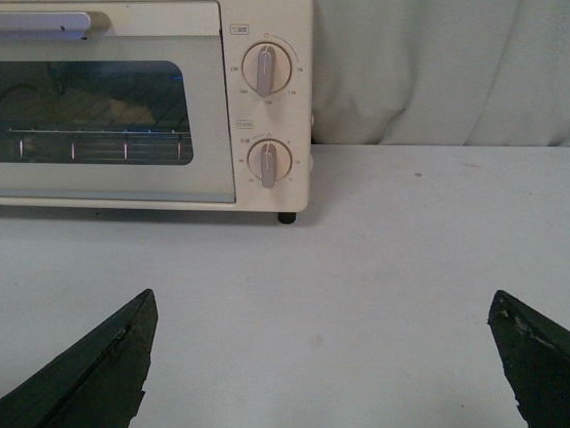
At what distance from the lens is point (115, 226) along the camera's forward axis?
391 mm

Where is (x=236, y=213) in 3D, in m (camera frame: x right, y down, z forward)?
(-0.049, -0.001, 0.412)

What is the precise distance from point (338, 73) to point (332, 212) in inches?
7.37

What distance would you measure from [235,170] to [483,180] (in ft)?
1.010

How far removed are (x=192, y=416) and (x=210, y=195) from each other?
18.3 cm

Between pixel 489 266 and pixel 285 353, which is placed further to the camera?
pixel 489 266

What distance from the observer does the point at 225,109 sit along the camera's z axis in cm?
31.4

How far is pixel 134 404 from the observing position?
0.089 metres

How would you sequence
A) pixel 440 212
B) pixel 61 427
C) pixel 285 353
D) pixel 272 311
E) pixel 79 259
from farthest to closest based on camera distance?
pixel 440 212, pixel 79 259, pixel 272 311, pixel 285 353, pixel 61 427

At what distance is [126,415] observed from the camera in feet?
0.279

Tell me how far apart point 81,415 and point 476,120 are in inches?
22.18

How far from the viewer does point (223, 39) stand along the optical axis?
28.6cm

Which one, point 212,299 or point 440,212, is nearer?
point 212,299

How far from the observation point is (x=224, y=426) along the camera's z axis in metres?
0.228

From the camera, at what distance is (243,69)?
29.5 centimetres

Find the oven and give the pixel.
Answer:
(127, 100)

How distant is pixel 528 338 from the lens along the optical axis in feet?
0.280

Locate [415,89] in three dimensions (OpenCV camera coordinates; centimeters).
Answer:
(16.2, -15.4, 50.2)
